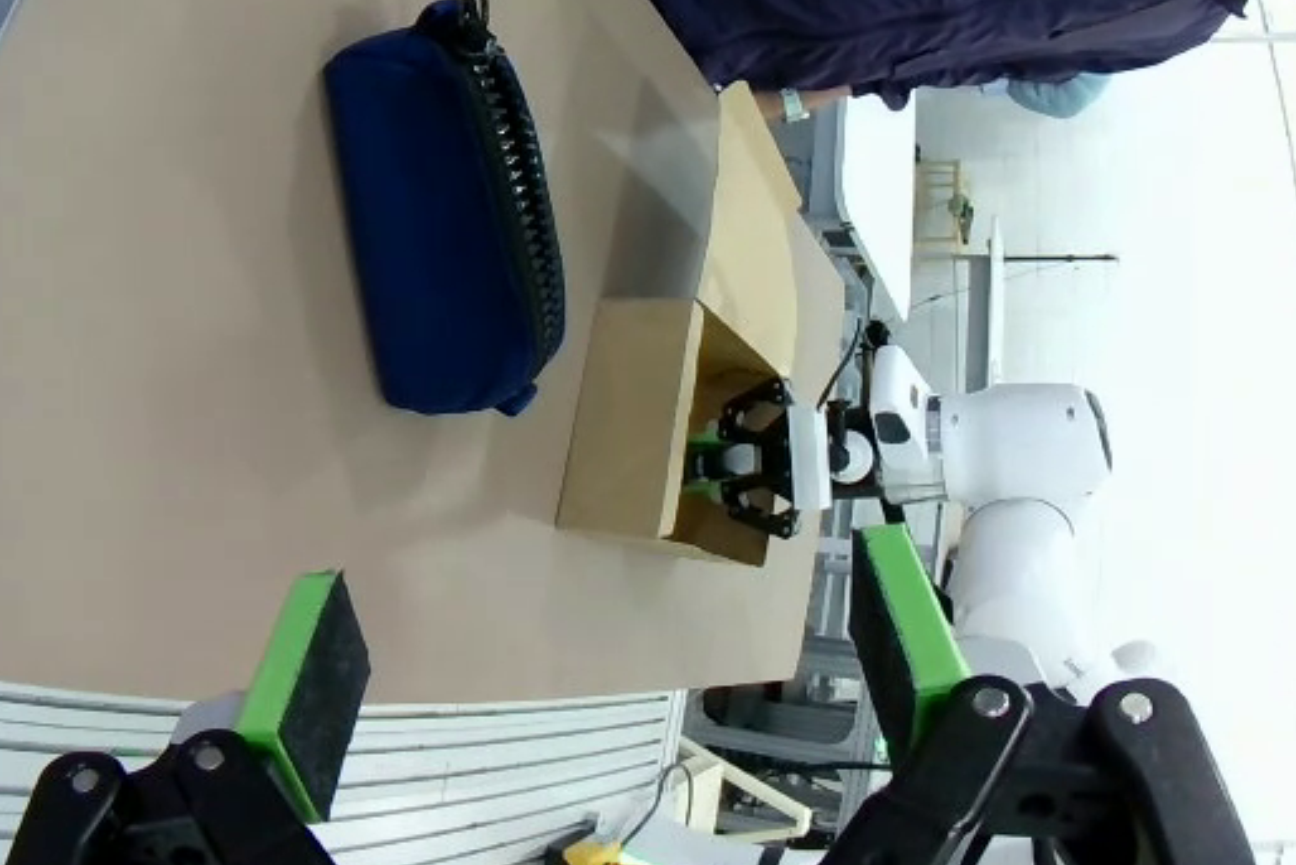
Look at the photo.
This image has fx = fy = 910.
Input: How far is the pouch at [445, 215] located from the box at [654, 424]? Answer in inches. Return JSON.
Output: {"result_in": 10.5}
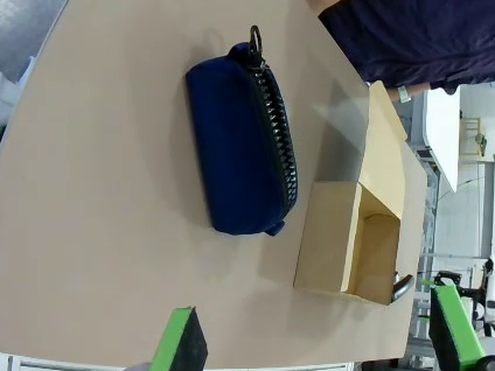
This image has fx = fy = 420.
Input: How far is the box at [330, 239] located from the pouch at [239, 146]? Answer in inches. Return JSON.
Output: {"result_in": 10.4}
